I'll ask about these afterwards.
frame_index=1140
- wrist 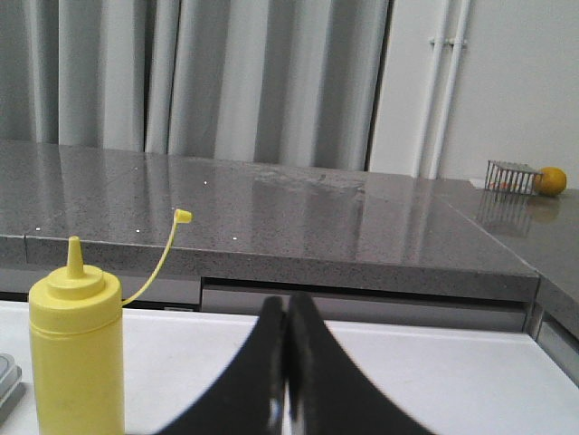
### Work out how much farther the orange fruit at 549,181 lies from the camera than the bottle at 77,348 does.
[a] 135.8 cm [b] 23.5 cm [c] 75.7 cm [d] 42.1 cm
c

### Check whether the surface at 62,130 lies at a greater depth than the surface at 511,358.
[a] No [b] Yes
b

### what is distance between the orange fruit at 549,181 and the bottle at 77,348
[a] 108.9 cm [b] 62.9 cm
a

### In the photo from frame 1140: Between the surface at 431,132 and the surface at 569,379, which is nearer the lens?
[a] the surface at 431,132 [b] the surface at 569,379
b

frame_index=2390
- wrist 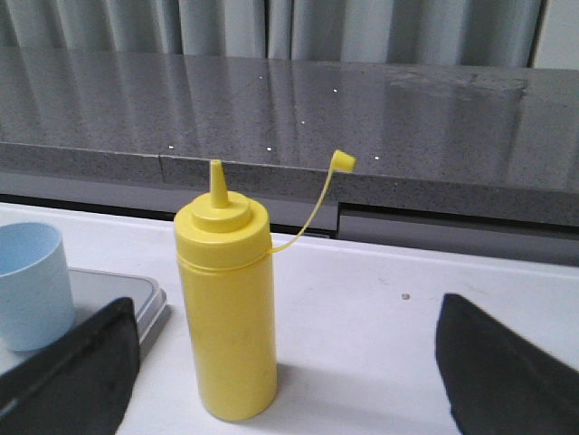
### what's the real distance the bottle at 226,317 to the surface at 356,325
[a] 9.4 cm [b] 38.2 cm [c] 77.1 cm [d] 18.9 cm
d

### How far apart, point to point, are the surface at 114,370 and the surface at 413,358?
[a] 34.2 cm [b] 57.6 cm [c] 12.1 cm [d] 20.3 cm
a

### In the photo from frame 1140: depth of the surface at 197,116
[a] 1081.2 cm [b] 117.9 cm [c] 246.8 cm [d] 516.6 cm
b

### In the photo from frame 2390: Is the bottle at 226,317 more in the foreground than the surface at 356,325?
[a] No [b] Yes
b

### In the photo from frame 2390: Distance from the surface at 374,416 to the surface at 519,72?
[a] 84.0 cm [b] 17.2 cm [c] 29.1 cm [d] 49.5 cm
a

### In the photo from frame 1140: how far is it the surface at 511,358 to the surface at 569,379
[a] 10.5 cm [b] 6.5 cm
b

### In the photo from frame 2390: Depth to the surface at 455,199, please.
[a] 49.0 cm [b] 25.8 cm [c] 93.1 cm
a

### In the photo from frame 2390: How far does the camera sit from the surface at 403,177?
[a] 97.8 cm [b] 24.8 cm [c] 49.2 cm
c

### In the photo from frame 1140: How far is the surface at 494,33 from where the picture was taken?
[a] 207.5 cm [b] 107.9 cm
b

